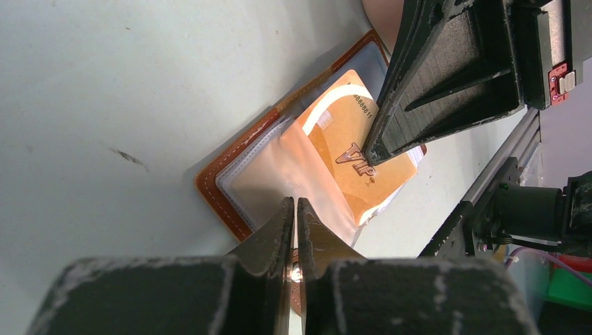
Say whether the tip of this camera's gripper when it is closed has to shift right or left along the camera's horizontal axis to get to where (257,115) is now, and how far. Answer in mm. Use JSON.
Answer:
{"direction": "left", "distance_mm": 18}

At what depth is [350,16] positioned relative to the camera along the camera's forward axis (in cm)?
19.6

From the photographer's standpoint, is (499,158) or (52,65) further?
(499,158)

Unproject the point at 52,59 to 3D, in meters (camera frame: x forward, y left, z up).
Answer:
(0.096, 0.080, 0.035)

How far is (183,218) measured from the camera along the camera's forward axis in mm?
126

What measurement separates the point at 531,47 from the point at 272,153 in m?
0.12

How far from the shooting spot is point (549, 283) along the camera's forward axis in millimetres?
644

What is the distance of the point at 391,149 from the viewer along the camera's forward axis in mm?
169

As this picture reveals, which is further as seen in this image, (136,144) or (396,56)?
(396,56)

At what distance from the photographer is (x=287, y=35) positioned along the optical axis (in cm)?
16.1

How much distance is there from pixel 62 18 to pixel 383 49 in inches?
6.87

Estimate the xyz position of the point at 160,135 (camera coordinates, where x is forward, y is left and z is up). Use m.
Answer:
(0.119, 0.055, 0.013)

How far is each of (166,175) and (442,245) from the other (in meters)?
0.27

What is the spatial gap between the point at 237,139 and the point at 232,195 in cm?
2.6

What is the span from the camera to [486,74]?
0.466ft

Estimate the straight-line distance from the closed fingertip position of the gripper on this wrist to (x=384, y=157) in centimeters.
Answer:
6.1

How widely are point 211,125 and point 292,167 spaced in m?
0.04

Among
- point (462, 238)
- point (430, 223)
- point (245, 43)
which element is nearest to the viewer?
point (245, 43)

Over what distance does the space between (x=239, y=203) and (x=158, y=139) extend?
1.74 inches

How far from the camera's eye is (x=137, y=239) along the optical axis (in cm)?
11.4

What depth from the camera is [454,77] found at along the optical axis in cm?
15.0

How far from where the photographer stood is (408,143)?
0.17 m

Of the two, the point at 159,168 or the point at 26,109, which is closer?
the point at 26,109

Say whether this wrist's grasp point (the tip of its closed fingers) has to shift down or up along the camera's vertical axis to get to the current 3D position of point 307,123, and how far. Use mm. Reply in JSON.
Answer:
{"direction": "up", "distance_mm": 41}

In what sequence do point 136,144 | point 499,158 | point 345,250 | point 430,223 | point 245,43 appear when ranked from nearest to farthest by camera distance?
1. point 345,250
2. point 136,144
3. point 245,43
4. point 430,223
5. point 499,158

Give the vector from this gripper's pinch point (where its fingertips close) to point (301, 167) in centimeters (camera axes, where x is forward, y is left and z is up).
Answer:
(0.7, -0.4, 1.9)

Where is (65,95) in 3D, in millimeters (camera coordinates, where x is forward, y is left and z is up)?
(99, 77, 24)
